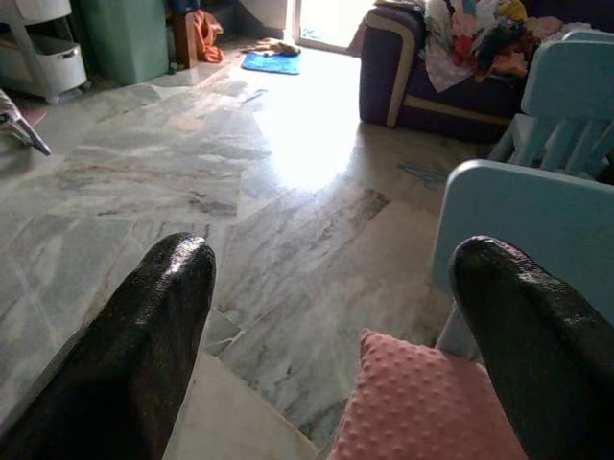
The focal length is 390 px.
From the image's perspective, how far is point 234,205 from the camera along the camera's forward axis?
136.0cm

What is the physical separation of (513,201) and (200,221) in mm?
1021

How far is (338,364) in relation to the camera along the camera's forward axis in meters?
0.945

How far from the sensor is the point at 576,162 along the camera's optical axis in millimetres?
1182

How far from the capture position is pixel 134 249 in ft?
3.814

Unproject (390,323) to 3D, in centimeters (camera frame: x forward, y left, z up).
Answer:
(104.7, -21.6, -25.5)

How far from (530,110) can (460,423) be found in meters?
0.879

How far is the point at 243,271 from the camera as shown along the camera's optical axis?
1.139 m

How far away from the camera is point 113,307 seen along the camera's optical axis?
2.87 inches

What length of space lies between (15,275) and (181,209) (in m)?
0.491

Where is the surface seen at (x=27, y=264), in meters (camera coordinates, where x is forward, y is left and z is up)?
(1.084, 0.790, -0.102)

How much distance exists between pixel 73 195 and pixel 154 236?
0.368 meters

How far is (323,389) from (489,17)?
162.9 centimetres

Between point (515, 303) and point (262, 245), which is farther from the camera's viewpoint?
point (262, 245)

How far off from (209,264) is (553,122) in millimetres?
1242

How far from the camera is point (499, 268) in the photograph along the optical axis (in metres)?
0.086

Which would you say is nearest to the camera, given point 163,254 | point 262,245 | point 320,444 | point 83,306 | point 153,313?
point 153,313

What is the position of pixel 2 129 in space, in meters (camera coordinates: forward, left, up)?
(1.467, 1.162, 0.372)

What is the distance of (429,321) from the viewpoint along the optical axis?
106.1 cm

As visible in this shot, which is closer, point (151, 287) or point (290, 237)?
point (151, 287)

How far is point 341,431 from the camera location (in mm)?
512

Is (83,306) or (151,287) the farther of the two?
(83,306)

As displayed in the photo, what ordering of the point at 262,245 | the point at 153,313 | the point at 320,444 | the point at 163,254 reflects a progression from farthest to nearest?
the point at 262,245 → the point at 320,444 → the point at 163,254 → the point at 153,313
